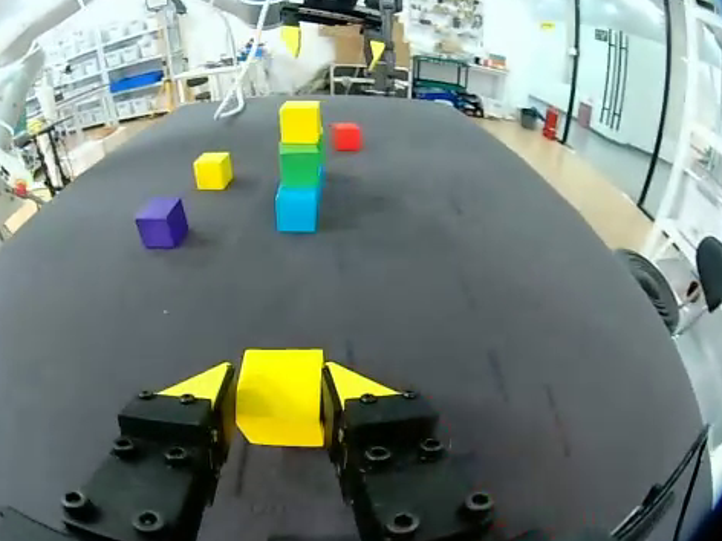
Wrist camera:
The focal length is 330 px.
### Of the two, pixel (355, 240) and pixel (178, 291), which is closest to the camera?
Pixel (178, 291).

### Between pixel (69, 421) and pixel (188, 216), which is further from where the shot was taken?
Pixel (188, 216).

### What's the camera depth reading for pixel (416, 388), in metres?
0.154m.

### Can you tell how far pixel (81, 109) is from the camera, in metres?
3.061m.

### Pixel (380, 121) is how far from the camera, in metres?
0.515m.

### What's the 3D distance pixel (178, 291) to pixel (380, 121), in metres?
0.453m.

